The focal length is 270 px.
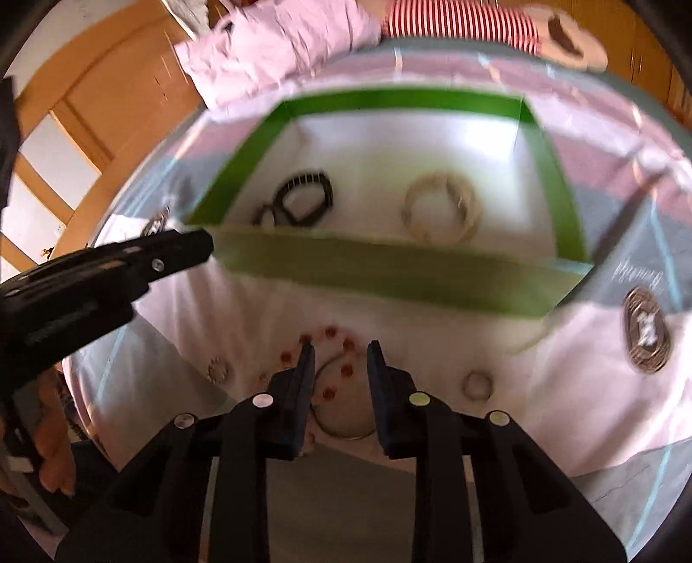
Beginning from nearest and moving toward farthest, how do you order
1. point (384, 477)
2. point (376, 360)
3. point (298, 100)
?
point (376, 360), point (384, 477), point (298, 100)

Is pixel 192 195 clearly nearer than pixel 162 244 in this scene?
No

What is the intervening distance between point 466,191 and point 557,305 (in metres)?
0.11

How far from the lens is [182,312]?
0.773 ft

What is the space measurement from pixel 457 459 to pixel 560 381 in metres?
0.15

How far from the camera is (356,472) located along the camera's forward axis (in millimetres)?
141

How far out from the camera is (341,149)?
0.957 ft

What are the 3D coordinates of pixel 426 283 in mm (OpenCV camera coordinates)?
(51, 1, 154)

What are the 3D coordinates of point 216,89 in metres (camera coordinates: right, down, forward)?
(-0.300, -0.462, 0.461)

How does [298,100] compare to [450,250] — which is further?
[298,100]

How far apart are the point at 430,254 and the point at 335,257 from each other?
0.187ft

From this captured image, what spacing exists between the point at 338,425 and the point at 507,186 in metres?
0.26

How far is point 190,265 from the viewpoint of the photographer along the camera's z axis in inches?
4.69

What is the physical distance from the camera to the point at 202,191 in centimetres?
33.8

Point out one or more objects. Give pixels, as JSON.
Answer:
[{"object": "small ring", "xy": [478, 385]}, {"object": "thin bangle", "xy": [341, 415]}, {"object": "red bead bracelet", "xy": [333, 364]}]

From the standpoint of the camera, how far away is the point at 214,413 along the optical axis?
18.1cm

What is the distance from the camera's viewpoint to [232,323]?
21.7cm

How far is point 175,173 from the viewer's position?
15.89 inches
